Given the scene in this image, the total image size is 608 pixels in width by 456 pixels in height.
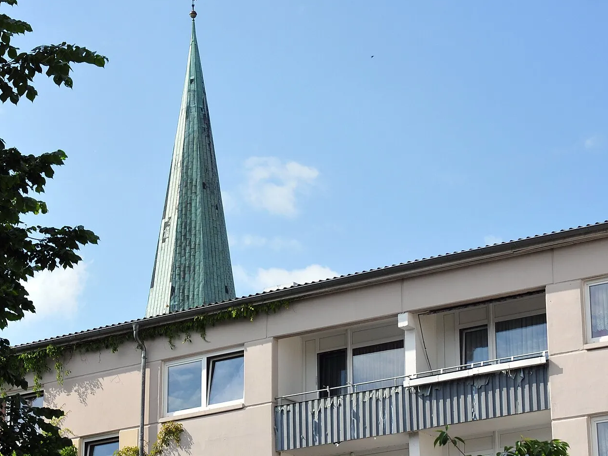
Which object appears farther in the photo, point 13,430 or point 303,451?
point 303,451

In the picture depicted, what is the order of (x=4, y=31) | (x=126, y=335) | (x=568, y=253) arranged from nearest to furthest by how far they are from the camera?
(x=4, y=31) → (x=568, y=253) → (x=126, y=335)

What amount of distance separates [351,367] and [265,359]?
5.91ft

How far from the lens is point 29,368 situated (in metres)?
31.5

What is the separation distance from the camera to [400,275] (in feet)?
89.5

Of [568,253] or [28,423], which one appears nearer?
[28,423]

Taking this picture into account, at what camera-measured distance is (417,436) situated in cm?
2632

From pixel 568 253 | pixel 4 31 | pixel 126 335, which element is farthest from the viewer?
pixel 126 335

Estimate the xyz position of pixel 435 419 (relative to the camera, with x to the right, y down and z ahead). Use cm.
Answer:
(252, 366, 2604)

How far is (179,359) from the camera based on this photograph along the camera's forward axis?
29.9m

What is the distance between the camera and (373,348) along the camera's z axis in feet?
92.6

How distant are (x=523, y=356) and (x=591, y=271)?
2.12m

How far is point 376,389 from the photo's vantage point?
27.2 meters

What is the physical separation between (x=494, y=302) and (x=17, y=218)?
13544 millimetres

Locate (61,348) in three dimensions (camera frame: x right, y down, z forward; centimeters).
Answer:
(-564, 280, 3135)

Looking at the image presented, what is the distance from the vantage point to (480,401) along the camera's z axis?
2564 centimetres

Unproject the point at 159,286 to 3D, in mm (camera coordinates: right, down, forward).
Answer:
(-7766, 3135, 72722)

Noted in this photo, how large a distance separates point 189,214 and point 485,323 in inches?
1920

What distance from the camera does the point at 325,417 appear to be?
89.6ft

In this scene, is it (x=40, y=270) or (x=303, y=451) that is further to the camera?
(x=303, y=451)

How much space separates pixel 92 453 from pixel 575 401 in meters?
11.4

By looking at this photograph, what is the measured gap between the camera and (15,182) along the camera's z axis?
15245 mm

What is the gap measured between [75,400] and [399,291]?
8.41m
